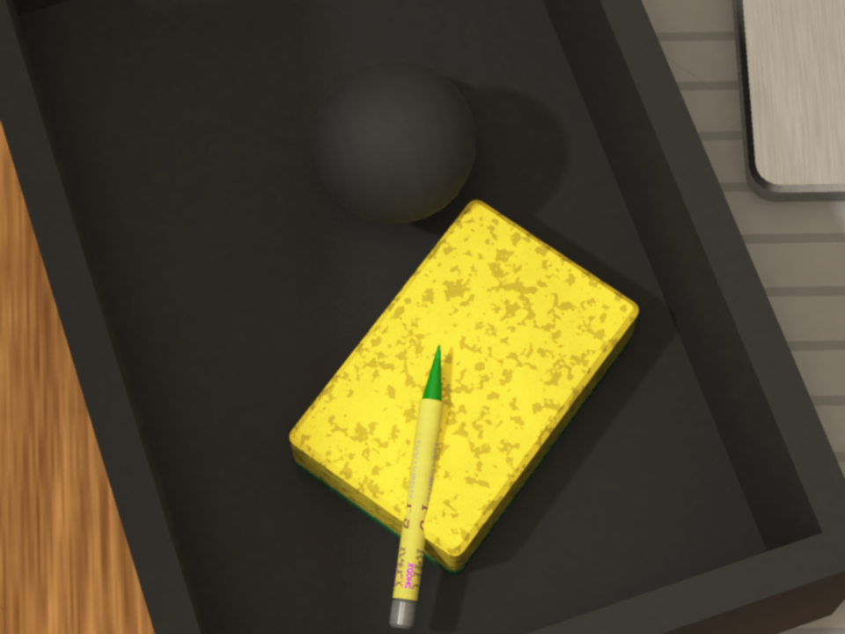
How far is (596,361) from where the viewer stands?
26.11 inches

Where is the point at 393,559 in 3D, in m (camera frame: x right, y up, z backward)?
(-0.009, -0.077, -0.671)

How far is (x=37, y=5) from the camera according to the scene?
2.416 feet

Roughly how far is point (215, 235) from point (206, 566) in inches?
4.47

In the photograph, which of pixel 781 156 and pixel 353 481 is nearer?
pixel 353 481

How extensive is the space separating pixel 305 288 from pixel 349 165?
6.6cm

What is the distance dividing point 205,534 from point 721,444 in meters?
0.169

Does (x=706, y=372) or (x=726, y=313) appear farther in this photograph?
(x=706, y=372)

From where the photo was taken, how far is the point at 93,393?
24.20 inches

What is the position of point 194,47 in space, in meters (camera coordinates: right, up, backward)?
(-0.079, 0.093, -0.734)

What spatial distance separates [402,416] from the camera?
65.7 cm

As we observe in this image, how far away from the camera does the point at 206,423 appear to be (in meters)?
0.687

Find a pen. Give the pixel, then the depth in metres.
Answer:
(418, 499), 0.645 metres

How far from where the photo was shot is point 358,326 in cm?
69.8

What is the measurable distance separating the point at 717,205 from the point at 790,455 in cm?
8.0

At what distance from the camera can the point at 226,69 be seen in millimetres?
731

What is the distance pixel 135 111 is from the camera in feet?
2.380
